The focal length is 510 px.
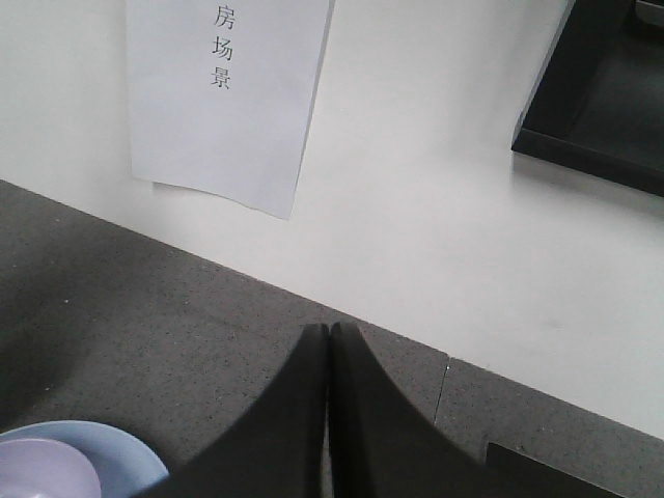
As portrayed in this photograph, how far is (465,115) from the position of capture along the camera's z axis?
49.8 cm

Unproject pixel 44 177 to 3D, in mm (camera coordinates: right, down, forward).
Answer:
(-419, -77, 744)

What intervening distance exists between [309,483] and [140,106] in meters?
0.595

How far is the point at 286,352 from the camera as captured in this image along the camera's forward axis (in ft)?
2.006

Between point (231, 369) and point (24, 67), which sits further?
point (24, 67)

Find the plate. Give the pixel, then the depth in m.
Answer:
(118, 448), 0.462 m

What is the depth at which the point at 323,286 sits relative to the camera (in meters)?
0.671

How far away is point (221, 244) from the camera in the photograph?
0.693m

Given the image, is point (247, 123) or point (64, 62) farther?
point (64, 62)

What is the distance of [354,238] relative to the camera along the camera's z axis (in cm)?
61.4

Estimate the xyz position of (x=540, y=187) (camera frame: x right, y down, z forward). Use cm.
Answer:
(20.0, -4.3, 50.9)

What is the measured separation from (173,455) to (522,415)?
382mm

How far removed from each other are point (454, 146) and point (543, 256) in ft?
0.495

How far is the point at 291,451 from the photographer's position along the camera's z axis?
68 mm

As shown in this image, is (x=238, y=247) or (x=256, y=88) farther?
(x=238, y=247)

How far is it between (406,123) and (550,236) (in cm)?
18.6

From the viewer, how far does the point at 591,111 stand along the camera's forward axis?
0.418 meters

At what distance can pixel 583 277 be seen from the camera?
0.540 m
